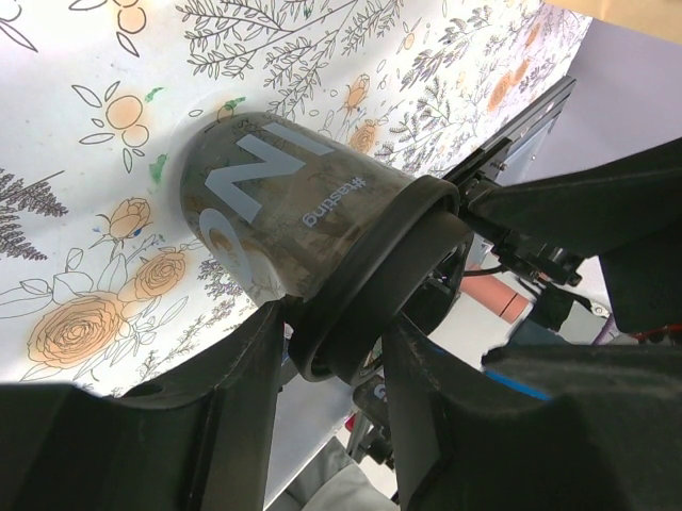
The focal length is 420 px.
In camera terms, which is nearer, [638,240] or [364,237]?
[364,237]

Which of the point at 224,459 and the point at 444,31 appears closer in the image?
the point at 224,459

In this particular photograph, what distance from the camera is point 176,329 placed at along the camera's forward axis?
23.4 cm

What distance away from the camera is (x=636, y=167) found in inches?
5.88

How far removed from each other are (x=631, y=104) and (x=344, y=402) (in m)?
0.629

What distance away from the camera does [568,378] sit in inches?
4.85

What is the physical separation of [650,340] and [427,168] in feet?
0.811

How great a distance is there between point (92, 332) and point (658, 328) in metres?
0.240

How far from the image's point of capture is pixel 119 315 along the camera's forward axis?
0.194m

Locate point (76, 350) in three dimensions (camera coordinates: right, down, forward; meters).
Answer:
(-0.115, 0.041, 0.186)

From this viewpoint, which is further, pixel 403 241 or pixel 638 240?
pixel 638 240

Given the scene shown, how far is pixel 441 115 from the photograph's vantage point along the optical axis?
0.338 meters

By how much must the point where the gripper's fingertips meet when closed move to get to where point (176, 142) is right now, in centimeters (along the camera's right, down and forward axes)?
(-6.0, -6.4, 1.4)

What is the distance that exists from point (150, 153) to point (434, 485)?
0.479 ft

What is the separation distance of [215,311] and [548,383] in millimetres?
187

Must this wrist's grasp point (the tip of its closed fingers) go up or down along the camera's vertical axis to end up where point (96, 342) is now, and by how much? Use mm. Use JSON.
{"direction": "down", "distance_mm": 21}

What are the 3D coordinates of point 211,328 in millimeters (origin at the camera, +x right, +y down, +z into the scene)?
(-76, 43, 260)

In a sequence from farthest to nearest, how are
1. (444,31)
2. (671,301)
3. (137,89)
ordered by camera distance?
(444,31) → (671,301) → (137,89)

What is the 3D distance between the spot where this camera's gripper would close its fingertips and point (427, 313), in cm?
4.7

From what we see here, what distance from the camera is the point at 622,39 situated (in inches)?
21.33

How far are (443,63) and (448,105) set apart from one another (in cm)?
5.0

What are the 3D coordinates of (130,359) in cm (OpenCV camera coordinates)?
(-10.6, 5.2, 21.8)

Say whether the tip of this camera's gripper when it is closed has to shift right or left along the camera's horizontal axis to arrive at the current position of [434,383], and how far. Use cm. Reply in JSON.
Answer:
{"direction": "right", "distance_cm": 2.0}

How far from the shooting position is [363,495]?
103.6cm

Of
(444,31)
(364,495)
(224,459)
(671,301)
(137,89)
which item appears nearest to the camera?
(224,459)

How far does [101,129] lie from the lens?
0.138m

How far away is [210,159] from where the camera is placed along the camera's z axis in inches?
6.44
